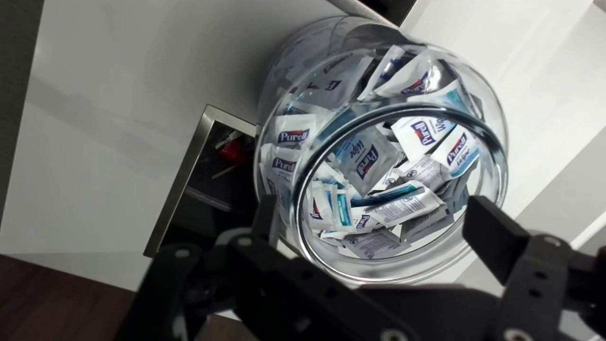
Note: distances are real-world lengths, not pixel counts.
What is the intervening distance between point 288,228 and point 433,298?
0.179 meters

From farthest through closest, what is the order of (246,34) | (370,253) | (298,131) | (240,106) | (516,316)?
(240,106)
(246,34)
(370,253)
(298,131)
(516,316)

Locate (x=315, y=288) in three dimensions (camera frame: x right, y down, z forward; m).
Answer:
(0.002, 0.029, 0.086)

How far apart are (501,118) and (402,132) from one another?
0.262 feet

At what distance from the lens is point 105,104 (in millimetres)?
444

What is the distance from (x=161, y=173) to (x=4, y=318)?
284 mm

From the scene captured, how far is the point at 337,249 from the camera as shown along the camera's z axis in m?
0.354

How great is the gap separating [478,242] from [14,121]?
1677 millimetres

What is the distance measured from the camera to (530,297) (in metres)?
0.082

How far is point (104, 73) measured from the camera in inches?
16.76

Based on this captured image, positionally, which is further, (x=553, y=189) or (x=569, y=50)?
(x=553, y=189)

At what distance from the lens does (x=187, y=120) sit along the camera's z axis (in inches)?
18.25

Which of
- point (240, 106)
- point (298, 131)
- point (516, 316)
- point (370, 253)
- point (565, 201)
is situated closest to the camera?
point (516, 316)

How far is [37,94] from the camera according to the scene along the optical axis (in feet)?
1.411

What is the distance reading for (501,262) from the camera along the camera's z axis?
0.429ft

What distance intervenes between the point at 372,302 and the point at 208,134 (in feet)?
1.408

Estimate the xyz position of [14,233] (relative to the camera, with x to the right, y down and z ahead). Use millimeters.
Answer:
(-438, 93, 523)

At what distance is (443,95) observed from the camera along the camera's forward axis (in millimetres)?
263

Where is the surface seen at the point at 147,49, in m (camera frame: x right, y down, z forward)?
(-0.190, -0.146, 0.417)

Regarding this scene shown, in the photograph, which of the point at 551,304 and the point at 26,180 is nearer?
the point at 551,304

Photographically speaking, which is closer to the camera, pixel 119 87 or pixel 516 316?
pixel 516 316

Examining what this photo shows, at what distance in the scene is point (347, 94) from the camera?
259 mm

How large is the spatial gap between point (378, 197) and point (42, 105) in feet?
1.400
